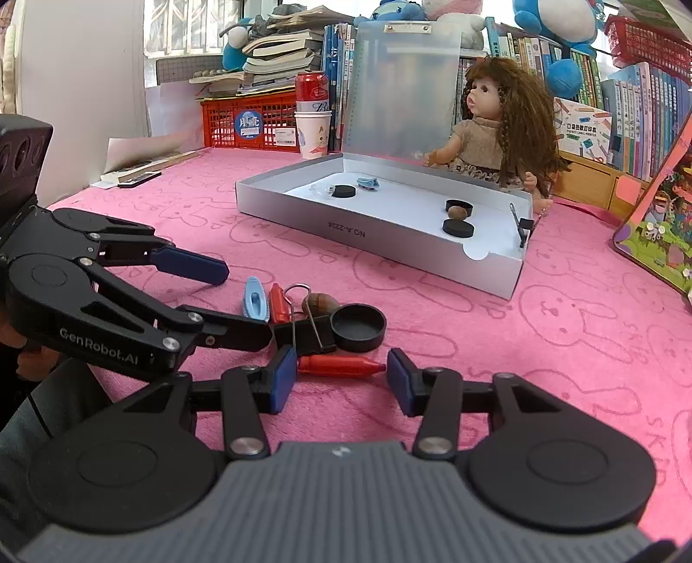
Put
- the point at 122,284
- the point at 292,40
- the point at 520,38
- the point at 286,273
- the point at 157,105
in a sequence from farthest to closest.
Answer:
the point at 157,105, the point at 292,40, the point at 520,38, the point at 286,273, the point at 122,284

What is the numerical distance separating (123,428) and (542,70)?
0.712m

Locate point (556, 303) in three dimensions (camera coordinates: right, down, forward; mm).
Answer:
(176, 23, 221)

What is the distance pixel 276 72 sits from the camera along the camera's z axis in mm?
617

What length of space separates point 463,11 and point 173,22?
1.545 metres

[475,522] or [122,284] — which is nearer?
[475,522]

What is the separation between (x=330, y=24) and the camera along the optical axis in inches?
21.60

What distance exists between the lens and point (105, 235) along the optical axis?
16.0 centimetres

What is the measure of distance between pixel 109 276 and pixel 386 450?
13.8 cm

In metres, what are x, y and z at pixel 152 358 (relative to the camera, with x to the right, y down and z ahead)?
(-0.071, 0.031, 0.103)

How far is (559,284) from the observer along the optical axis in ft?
0.806

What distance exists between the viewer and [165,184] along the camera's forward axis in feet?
1.603

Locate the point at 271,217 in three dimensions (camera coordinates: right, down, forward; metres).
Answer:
(-0.074, -0.061, 0.330)

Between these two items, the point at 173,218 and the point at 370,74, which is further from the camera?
the point at 370,74

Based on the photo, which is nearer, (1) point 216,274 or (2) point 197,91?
(1) point 216,274

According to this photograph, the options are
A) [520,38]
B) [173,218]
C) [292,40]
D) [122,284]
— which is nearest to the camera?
[122,284]

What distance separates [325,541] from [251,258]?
25.4 centimetres

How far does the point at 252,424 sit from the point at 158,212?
1.302 ft

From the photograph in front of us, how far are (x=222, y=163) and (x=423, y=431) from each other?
0.666m

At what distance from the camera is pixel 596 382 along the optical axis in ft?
0.490

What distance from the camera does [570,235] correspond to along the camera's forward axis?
0.343 meters

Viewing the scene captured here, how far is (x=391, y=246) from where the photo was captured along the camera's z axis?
0.860 feet

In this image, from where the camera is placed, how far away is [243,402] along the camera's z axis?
0.074 metres
